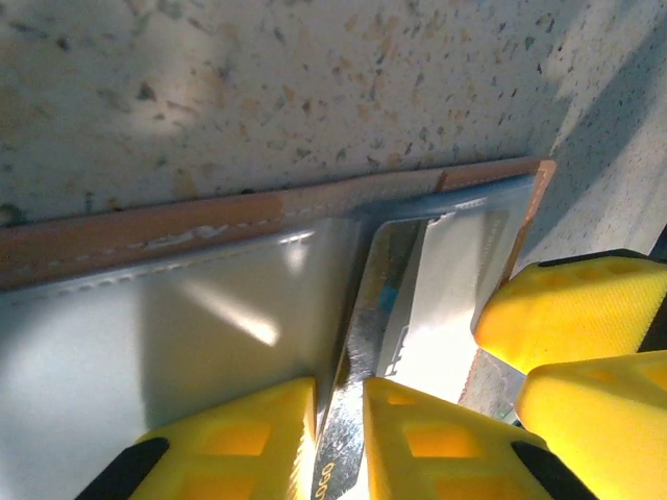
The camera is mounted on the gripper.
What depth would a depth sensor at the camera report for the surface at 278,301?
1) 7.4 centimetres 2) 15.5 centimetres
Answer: 1) 7.4 centimetres
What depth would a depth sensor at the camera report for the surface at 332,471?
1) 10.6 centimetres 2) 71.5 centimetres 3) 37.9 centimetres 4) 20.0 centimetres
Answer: 1) 10.6 centimetres
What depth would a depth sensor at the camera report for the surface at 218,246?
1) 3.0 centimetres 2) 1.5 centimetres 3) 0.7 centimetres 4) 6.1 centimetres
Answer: 4) 6.1 centimetres
